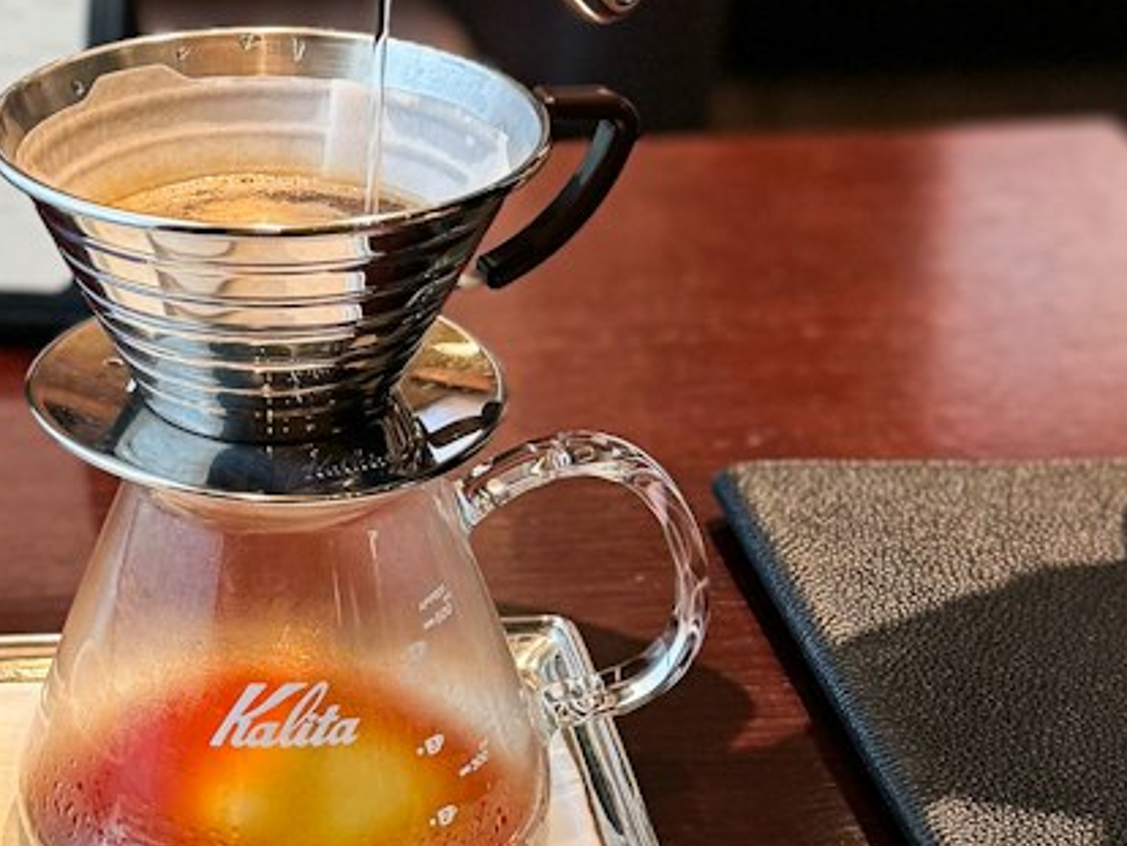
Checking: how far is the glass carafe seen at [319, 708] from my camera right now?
81.2 cm.
